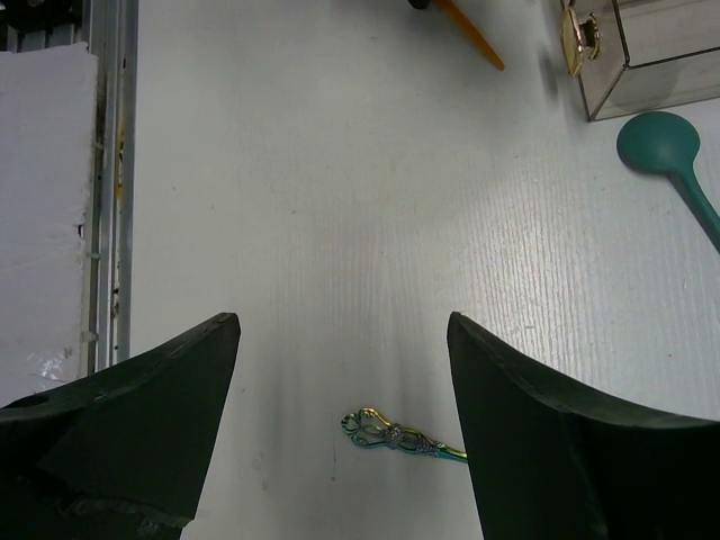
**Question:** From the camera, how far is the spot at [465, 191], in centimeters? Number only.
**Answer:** 29.9

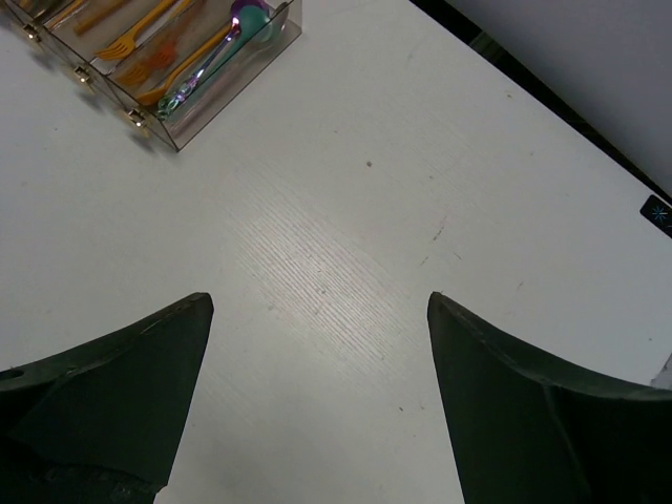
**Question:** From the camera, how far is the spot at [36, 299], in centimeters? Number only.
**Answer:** 40.9

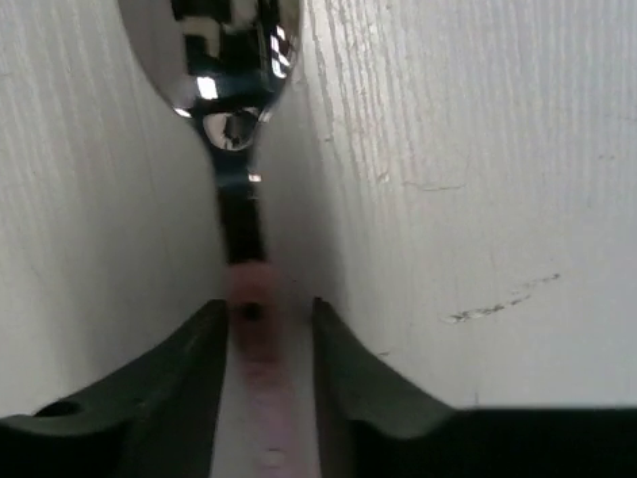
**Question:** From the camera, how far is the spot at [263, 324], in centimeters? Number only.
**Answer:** 14.9

